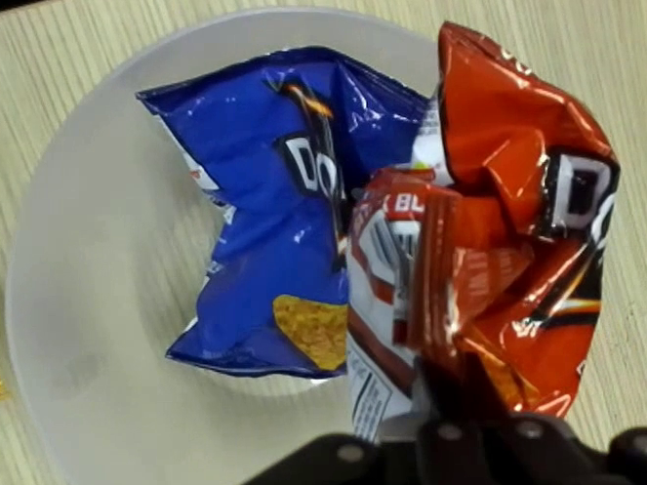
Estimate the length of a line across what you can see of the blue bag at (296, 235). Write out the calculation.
True size: about 11.9 cm
Opposite edges: (276, 52), (313, 376)
Apparent size = sqrt((313 - 276)^2 + (376 - 52)^2) = 326 px
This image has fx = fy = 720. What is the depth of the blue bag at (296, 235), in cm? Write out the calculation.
Depth = focal length * true size / apparent size = 720 * 11.9 / 326 = 26.3 cm
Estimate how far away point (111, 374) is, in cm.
29.9
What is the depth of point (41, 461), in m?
0.320
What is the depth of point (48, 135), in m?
0.297
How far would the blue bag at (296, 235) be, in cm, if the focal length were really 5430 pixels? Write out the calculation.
Depth = focal length * true size / apparent size = 5430 * 11.9 / 326 = 198.2 cm
